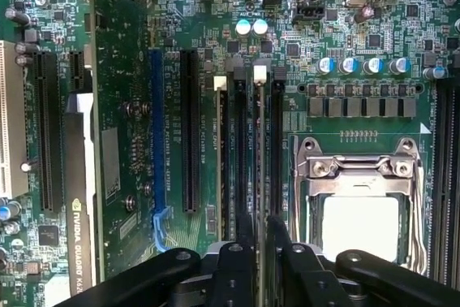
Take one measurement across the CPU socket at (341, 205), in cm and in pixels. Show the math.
Physical size: about 7.3 cm
Edge pixels: (294, 205), (423, 205)
Size in pixels = 423 - 294 = 129 px
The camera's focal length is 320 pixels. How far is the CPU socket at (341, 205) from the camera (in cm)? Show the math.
Distance = focal length * physical size / size in pixels = 320 * 7.3 / 129 = 18.1 cm
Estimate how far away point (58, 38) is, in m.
0.18
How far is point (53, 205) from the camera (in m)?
0.18
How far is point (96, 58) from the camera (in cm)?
11.2
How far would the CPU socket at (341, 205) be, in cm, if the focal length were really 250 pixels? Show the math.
Distance = focal length * physical size / size in pixels = 250 * 7.3 / 129 = 14.1 cm
